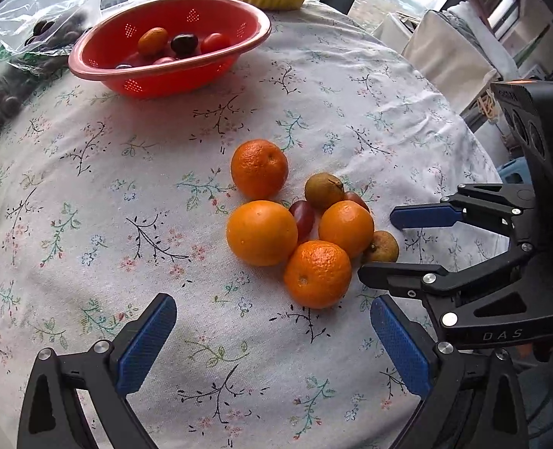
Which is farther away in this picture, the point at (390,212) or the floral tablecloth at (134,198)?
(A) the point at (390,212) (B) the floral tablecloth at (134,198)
(A) the point at (390,212)
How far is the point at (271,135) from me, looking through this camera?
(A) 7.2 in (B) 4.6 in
(A) 7.2 in
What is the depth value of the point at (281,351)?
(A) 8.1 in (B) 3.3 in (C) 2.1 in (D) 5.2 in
(D) 5.2 in
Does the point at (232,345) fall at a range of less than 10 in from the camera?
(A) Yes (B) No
(A) Yes
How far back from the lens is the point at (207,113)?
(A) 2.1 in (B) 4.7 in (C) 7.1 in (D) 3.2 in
(C) 7.1 in
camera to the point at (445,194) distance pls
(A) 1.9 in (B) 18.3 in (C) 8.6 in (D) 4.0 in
(C) 8.6 in
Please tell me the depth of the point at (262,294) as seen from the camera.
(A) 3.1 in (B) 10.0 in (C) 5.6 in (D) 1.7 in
(C) 5.6 in
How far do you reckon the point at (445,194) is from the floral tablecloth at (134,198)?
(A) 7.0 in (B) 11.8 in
(B) 11.8 in
